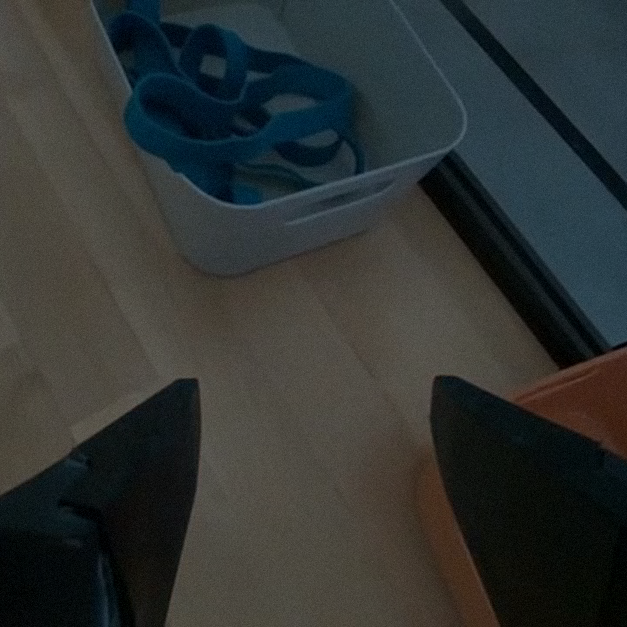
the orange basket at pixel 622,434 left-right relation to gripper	right
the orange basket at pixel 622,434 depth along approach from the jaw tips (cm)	15
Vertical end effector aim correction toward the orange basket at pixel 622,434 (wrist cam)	down
